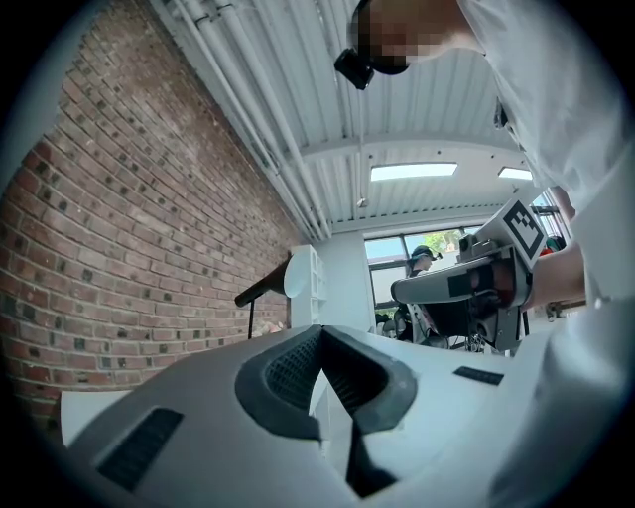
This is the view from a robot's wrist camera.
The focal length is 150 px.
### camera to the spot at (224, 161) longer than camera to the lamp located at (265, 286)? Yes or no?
yes

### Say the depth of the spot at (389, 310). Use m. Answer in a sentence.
From the lens, the spot at (389, 310) is about 2.80 m away.

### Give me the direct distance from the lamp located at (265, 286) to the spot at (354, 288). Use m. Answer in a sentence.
The direct distance between the lamp located at (265, 286) and the spot at (354, 288) works out to 2.54 m.

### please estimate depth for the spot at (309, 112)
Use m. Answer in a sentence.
In this image, the depth of the spot at (309, 112) is roughly 1.23 m.

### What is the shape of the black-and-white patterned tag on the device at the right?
Square

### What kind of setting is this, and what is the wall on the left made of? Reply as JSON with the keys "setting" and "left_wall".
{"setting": "indoor room", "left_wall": "brick"}

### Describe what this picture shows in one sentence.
A wide-angle view over dark gripper fingers shows a room with a brick wall, a white ribbed ceiling, and a person in white holding a device at the right.

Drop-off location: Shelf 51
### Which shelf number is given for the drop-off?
Shelf 51

